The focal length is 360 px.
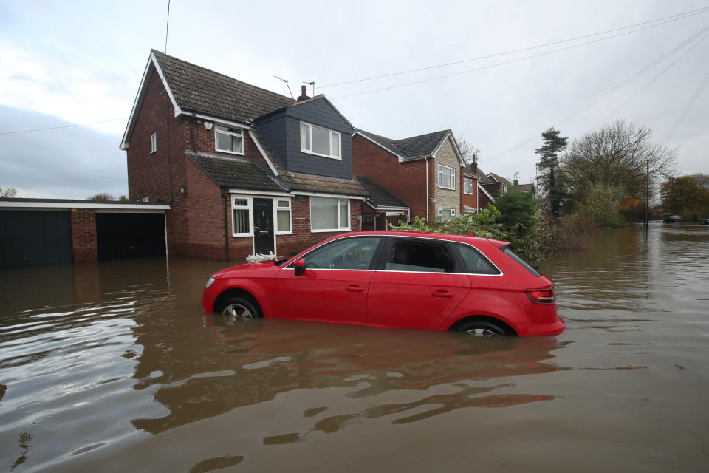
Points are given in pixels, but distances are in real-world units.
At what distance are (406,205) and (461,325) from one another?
19806 millimetres

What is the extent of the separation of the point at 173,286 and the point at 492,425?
7.36 meters

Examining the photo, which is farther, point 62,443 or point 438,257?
point 438,257

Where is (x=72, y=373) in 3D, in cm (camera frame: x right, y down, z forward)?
(-262, 127, 338)

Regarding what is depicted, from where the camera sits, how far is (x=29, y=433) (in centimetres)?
241

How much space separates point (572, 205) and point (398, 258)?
48.0 metres

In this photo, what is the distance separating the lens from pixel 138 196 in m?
16.7

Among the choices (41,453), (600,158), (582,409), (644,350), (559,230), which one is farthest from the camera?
(600,158)

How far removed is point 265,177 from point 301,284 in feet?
33.9

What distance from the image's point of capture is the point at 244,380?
10.2ft

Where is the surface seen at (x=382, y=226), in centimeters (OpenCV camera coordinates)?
(168, -61, 2205)

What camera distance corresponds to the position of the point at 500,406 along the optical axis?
267 cm

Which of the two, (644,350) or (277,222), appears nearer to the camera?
(644,350)

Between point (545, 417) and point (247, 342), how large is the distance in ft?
9.54

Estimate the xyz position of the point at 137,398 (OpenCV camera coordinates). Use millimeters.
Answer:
(-1703, 1274, 2854)

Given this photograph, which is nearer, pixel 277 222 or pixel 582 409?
pixel 582 409

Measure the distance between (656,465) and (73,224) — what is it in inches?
604

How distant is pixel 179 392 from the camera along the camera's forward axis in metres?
2.93

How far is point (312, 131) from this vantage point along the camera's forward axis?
1619cm

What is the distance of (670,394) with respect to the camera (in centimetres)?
282

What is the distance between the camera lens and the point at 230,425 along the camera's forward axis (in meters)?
2.44

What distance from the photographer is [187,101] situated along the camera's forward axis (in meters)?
13.4

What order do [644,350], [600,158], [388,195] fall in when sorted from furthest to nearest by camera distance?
[600,158]
[388,195]
[644,350]
